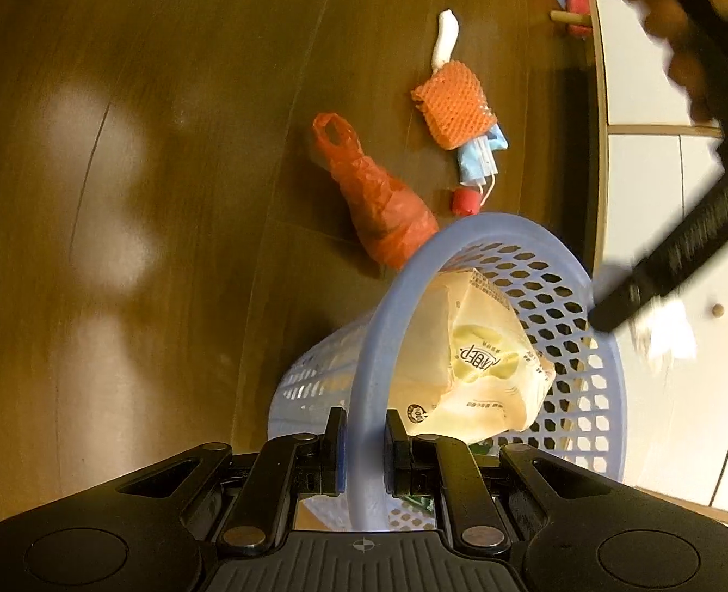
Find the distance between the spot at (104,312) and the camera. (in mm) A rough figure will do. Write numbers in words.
two hundred forty-one millimetres
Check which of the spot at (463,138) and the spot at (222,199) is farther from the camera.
the spot at (463,138)
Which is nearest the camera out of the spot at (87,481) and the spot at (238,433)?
the spot at (87,481)
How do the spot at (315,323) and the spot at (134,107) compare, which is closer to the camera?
the spot at (134,107)
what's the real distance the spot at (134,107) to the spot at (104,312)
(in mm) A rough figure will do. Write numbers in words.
one hundred forty-three millimetres
